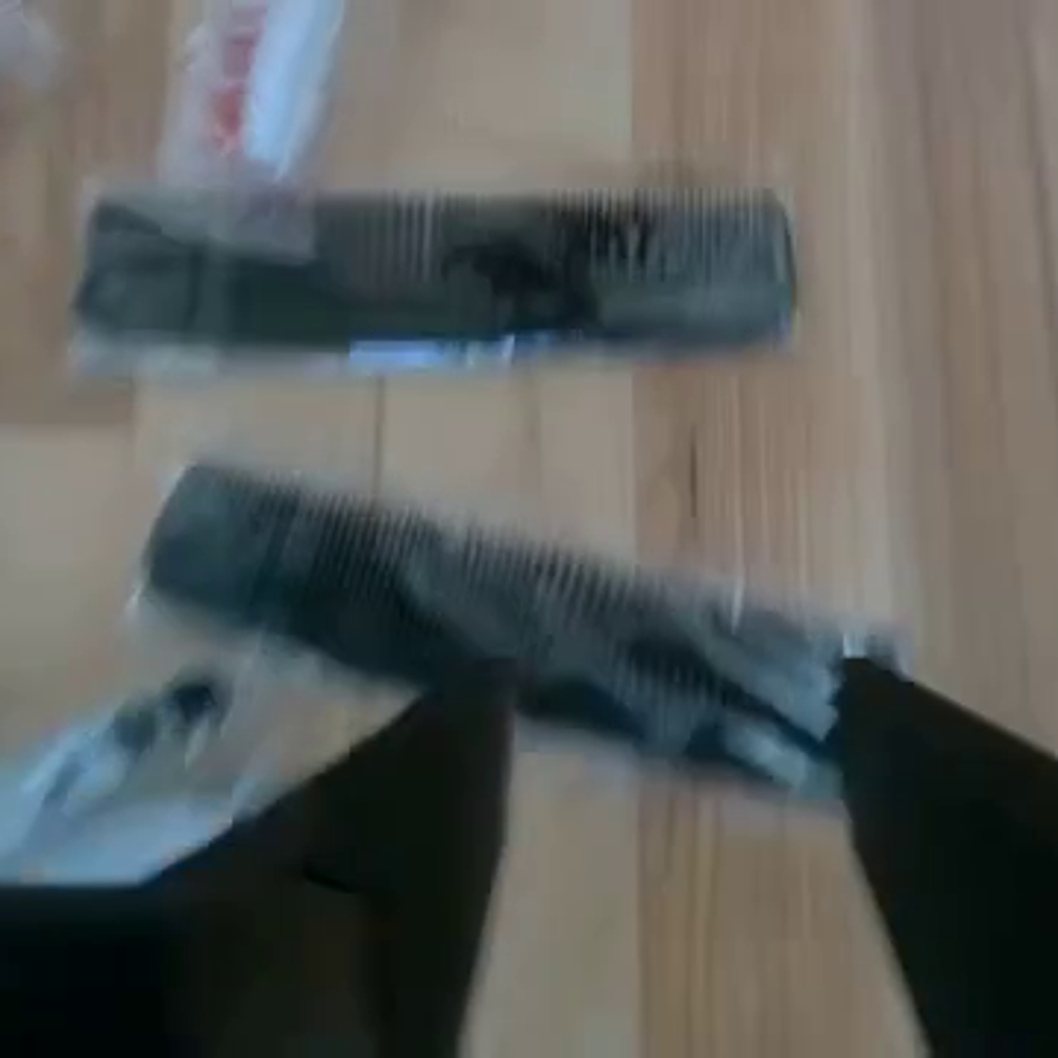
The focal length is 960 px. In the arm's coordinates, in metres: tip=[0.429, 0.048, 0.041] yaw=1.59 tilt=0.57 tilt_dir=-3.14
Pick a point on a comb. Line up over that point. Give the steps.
Comb: at (268, 277)
Going straight down, the gripper lands at: (647, 705)
Gap right in the image: about -0.066 m
Gap up in the image: about 0.073 m
Image right, in the arm's axes = (cos(yaw), sin(yaw)) = (cos(1.59), sin(1.59)) = (-0.019, 1.000)
Image up, in the arm's axes = (-sin(yaw), cos(yaw)) = (-1.000, -0.019)
Move = gap right * image right + gap up * image up = -0.066 * (-0.019, 1.000) + 0.073 * (-1.000, -0.019) = (-0.072, -0.067) m
Goal = tip + move = (0.429, 0.048) + (-0.072, -0.067) = (0.357, -0.019) m
Length of the move = sqrt((-0.072)^2 + (-0.067)^2) = 0.098 m
Lined up before the move (within 0.02 m)? 0.098 >= 0.02, so no
